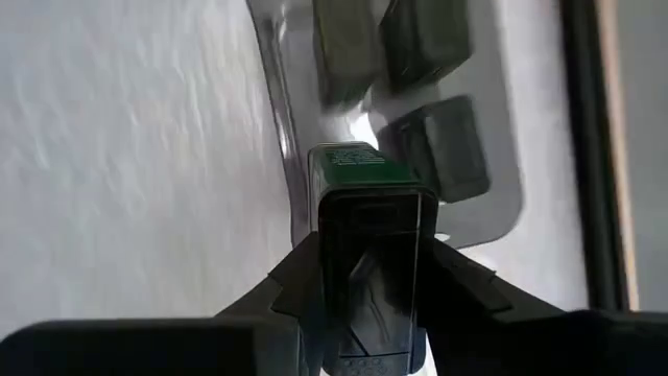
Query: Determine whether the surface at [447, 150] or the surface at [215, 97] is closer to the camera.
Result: the surface at [447, 150]
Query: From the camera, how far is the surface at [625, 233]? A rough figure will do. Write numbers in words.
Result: two hundred eighty-seven millimetres
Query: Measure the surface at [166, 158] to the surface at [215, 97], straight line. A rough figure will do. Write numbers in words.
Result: sixty-four millimetres
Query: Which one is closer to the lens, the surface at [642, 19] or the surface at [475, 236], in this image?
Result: the surface at [475, 236]
